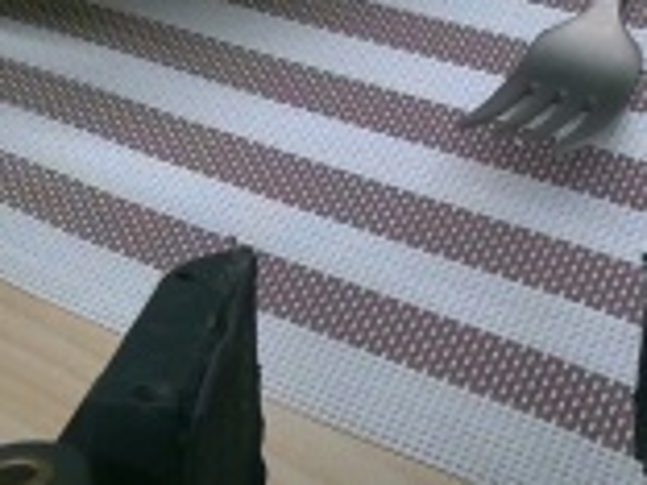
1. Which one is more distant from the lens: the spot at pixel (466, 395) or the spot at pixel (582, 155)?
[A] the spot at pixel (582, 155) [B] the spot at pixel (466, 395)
A
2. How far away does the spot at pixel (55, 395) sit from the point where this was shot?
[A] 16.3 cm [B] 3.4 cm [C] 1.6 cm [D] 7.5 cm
A
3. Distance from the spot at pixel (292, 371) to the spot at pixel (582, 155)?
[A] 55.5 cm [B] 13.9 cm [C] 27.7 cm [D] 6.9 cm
D
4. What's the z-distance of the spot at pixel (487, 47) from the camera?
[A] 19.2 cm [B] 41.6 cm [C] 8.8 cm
A
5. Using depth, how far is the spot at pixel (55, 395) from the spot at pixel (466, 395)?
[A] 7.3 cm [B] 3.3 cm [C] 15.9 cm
A
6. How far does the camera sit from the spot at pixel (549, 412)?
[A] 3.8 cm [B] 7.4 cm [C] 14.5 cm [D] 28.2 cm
C
